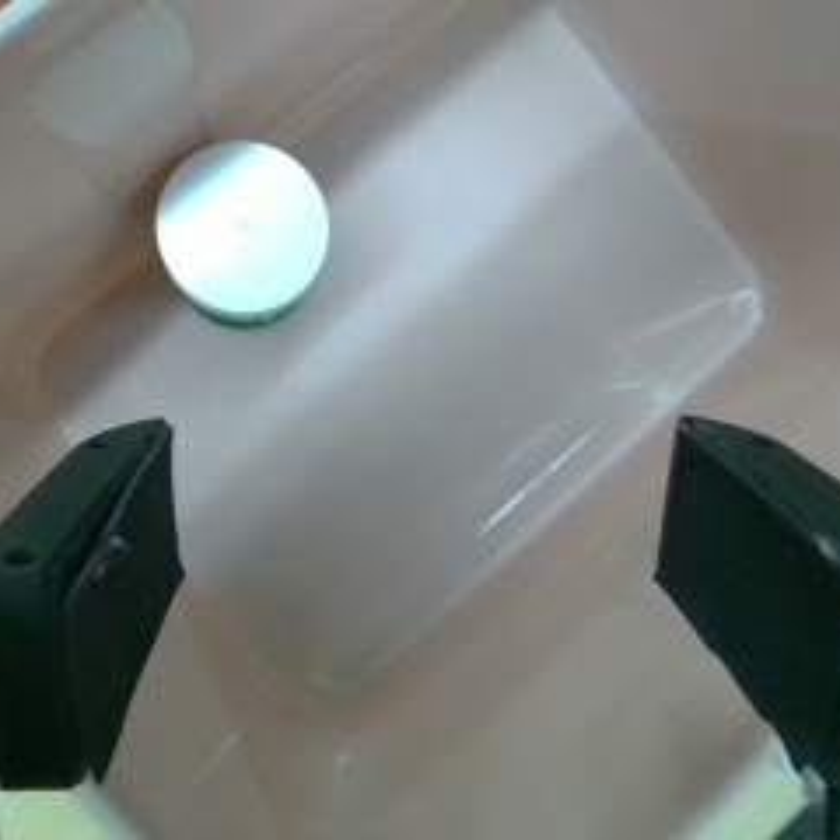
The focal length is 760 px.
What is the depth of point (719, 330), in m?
0.251
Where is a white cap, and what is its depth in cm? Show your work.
Pixel: (243, 236)
Edges: (179, 167), (303, 290)
Apparent size = √((303 − 179)² + (290 − 167)²) = 175 px
Physical size ≈ 4.1 cm
Distance from the camera = focal length × physical size ÷ apparent size = 760 × 4.1 ÷ 175 = 17.8 cm
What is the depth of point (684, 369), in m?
0.250
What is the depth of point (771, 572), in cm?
7.8
